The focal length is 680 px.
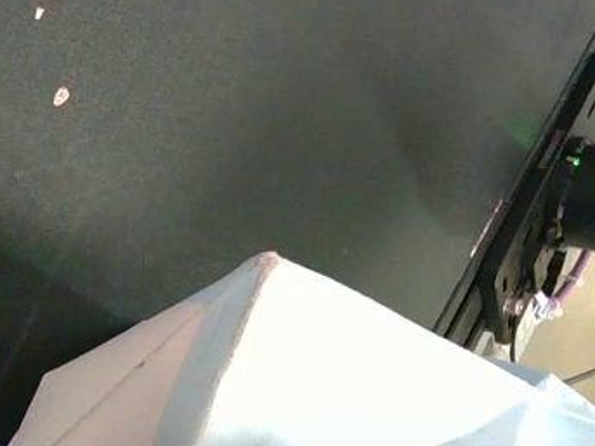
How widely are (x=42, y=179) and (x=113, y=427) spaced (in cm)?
6.2

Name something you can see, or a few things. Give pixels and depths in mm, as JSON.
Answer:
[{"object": "white takeout bag", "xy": [344, 373], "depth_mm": 105}]

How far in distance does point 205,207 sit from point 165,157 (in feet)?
0.07

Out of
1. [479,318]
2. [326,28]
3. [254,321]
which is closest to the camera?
[254,321]

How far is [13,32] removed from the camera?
0.13 meters

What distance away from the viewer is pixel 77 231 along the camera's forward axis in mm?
153

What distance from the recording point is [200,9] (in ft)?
0.57

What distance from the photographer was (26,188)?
5.50 inches

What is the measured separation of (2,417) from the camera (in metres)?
0.14

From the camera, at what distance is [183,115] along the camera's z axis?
0.17 metres

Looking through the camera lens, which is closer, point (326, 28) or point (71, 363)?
point (71, 363)

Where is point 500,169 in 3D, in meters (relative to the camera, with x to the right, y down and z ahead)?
(0.105, -0.028, 0.377)

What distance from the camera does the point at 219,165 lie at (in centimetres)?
19.1

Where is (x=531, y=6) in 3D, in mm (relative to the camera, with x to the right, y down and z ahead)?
(115, -108, 365)

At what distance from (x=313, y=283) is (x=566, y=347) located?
0.53 metres

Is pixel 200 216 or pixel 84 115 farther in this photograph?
pixel 200 216

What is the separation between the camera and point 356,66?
9.42 inches

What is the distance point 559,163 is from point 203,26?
298 mm
